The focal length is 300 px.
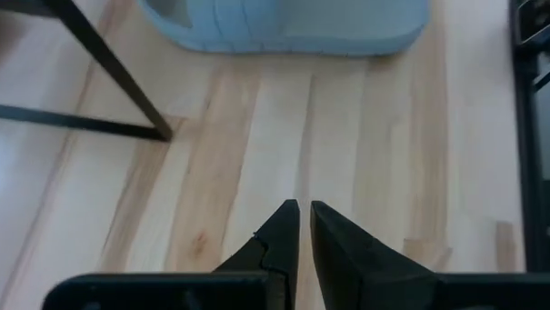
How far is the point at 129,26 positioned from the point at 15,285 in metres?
0.222

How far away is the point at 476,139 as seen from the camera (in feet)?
0.824

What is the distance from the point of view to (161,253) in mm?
214

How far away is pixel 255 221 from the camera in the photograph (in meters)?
0.223

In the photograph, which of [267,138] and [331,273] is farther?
[267,138]

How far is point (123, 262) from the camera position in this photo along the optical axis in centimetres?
21.2

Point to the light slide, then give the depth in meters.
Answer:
[289,23], 0.262 meters

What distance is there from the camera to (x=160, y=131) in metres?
0.233

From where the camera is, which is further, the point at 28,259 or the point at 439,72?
the point at 439,72

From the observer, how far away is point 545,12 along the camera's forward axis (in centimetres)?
24.9

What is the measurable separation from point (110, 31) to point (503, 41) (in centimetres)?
36.8

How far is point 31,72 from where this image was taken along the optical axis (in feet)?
0.818

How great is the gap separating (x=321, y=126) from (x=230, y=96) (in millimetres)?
81

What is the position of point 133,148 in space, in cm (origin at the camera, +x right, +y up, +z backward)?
(-11.3, 0.5, -23.5)

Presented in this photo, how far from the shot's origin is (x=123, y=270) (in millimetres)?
210

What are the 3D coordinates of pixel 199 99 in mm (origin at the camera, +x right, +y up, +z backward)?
(-63, 47, -249)

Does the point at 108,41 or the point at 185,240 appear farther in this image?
the point at 108,41

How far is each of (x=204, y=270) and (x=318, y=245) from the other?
0.151 m
